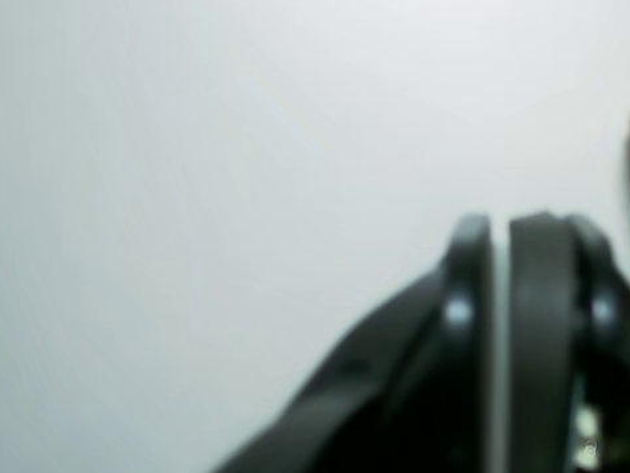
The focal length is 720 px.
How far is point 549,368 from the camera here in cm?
9.2

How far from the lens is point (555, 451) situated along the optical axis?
0.092 metres

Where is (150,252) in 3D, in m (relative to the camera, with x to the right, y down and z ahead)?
(-0.027, 0.003, 0.141)

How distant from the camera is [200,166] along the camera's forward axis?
0.449 feet

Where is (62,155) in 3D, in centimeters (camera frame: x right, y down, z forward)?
(-4.1, -1.3, 14.3)

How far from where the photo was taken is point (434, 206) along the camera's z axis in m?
0.129

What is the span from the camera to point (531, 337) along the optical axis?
93 mm

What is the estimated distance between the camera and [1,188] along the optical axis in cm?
14.7

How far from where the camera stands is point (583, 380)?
0.093 m

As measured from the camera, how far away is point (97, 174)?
0.142m

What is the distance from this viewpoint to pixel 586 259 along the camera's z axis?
9.8 cm
